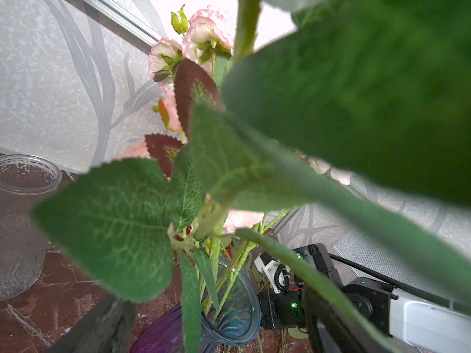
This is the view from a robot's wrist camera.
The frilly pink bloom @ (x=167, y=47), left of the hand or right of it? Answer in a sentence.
To bring the tool in line with the frilly pink bloom @ (x=167, y=47), nudge it left.
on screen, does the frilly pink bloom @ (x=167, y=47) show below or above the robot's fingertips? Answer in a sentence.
The frilly pink bloom @ (x=167, y=47) appears above the robot's fingertips in the camera image.
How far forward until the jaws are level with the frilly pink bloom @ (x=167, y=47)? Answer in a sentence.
The fingertips would come level with the frilly pink bloom @ (x=167, y=47) after a forward move of 27.8 centimeters.
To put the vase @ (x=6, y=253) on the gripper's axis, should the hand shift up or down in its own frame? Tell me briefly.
You'd move down.
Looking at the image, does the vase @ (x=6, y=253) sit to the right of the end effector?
nope
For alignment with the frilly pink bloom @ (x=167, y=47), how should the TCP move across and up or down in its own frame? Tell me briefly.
Shift 7.1 centimeters to the left and 11.5 centimeters up.
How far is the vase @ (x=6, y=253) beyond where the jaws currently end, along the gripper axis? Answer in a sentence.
The vase @ (x=6, y=253) lies ahead of the gripper tips, along the gripper axis, by 12.6 centimeters.
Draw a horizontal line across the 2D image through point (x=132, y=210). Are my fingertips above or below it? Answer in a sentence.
The fingertips appear below point (x=132, y=210) in the 2D image.
